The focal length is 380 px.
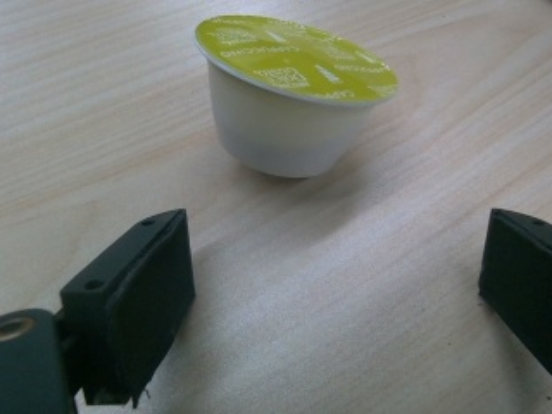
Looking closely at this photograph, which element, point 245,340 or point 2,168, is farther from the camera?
point 2,168

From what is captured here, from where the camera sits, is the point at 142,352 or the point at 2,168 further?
the point at 2,168

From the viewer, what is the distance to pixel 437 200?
4.45 inches

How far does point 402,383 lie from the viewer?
90mm

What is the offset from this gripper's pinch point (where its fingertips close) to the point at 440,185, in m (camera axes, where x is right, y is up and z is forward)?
(0.035, 0.014, 0.003)

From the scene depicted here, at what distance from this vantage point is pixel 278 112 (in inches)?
3.41

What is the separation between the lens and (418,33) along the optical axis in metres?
0.15

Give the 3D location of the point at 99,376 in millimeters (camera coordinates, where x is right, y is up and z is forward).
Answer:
(-30, -29, 64)

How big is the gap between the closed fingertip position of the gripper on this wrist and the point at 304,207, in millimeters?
11

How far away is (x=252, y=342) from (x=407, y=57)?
0.12m

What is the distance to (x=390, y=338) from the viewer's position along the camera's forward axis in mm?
95

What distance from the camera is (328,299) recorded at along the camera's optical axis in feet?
0.33

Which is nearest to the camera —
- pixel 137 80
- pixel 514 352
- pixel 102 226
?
pixel 514 352

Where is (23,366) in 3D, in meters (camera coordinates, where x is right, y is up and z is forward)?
(-0.034, -0.022, 0.053)

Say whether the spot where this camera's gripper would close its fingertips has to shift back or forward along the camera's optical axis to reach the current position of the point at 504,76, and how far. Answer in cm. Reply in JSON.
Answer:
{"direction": "forward", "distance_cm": 2.4}

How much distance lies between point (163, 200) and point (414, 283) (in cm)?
7.9

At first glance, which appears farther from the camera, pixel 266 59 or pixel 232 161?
pixel 232 161

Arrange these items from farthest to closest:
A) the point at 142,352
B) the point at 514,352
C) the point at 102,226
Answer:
the point at 102,226
the point at 514,352
the point at 142,352

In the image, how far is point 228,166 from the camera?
0.405ft

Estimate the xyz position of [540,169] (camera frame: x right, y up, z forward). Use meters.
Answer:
(0.086, 0.012, 0.116)

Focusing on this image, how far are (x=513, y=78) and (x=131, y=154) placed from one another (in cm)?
14.2

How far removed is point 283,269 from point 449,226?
51 millimetres

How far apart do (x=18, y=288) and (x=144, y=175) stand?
47 millimetres

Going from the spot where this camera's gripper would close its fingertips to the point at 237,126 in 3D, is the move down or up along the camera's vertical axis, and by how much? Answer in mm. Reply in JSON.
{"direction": "up", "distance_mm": 28}

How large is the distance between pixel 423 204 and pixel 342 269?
0.03 m

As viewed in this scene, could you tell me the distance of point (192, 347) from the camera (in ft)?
0.32

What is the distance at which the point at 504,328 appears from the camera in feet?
0.31
